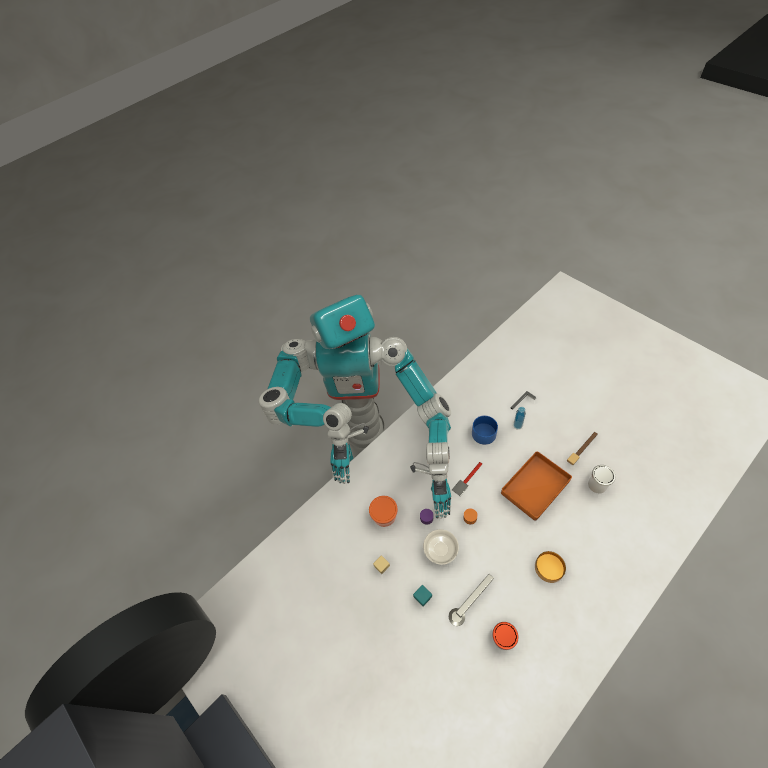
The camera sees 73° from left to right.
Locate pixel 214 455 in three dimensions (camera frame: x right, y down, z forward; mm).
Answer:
(-867, 366, 2652)

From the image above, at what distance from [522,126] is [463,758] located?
13.979 feet

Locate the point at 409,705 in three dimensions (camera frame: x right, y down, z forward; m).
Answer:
(0.063, 0.794, 1.281)

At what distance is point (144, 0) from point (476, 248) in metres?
4.540

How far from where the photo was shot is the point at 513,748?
47.83 inches

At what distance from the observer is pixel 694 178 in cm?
360.9

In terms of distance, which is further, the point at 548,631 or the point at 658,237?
the point at 658,237

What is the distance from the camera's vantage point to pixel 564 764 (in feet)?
5.982

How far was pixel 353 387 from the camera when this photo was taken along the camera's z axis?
5.506 feet

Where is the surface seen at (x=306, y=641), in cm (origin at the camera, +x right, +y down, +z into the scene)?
(-20.7, 68.6, 138.3)

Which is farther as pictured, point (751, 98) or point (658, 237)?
point (751, 98)

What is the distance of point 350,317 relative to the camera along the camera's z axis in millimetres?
1362

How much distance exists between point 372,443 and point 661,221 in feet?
9.166

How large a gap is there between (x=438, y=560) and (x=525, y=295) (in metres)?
2.061

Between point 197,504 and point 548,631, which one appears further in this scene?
point 197,504

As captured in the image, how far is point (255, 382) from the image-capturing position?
2899 mm

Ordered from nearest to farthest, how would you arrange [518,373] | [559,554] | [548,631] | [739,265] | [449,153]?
[548,631] → [559,554] → [518,373] → [739,265] → [449,153]

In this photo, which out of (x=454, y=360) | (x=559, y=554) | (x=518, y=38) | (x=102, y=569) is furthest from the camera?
(x=518, y=38)

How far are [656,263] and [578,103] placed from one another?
1.932 meters

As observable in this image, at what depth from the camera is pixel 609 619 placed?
4.442ft

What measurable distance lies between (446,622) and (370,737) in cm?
32.2

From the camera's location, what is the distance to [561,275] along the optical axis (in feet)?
6.811

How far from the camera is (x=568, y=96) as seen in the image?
4359mm
